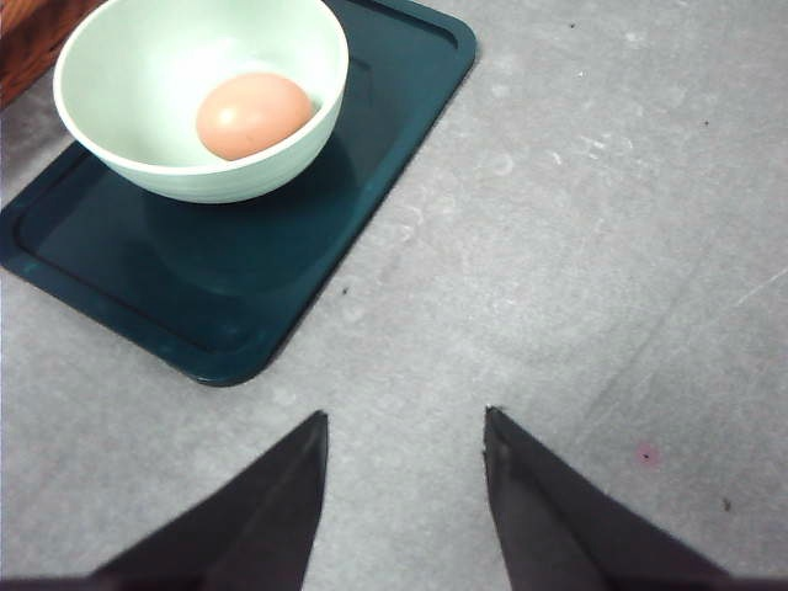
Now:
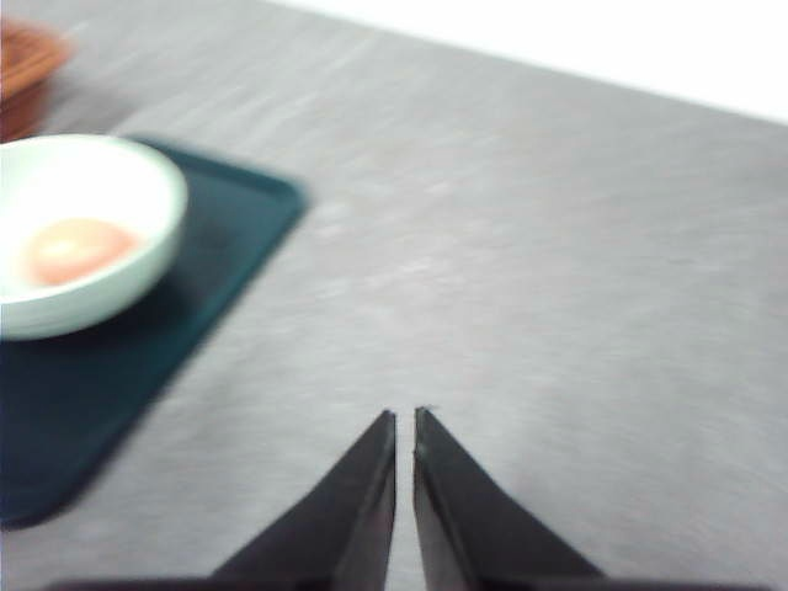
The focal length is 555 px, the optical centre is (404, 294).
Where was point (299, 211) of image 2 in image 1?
[476, 60]
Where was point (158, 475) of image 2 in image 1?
[339, 350]
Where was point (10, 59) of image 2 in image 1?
out of view
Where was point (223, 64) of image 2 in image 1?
out of view
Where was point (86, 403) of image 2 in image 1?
[270, 270]
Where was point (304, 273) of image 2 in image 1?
[475, 143]
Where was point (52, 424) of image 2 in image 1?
[241, 288]
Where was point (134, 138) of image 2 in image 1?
out of view
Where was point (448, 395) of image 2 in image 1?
[625, 302]
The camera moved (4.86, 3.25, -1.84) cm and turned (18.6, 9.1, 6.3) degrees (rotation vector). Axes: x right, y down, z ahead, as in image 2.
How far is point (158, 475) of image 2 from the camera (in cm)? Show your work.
Same point in image 1: (339, 350)
Lens distortion: small
With the camera's turn undone = (339, 350) rotated by (-18.6, -9.1, -6.3) degrees = (254, 564)
Disparity in x = 254 − 158 = 96 px
Pixels from centre = 254 − 404 = -150 px
Depth = (focal length × move right − pixels from centre × move ahead) / disparity = (555 × 4.86 − (-150) × (-1.84)) / 96 = (2697.3 − 276) / 96 = 2421.3 / 96 = 25.2 cm
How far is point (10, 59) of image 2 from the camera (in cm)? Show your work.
Same point in image 1: out of view, so can't triangulate
Depth ≈ 39.6 cm
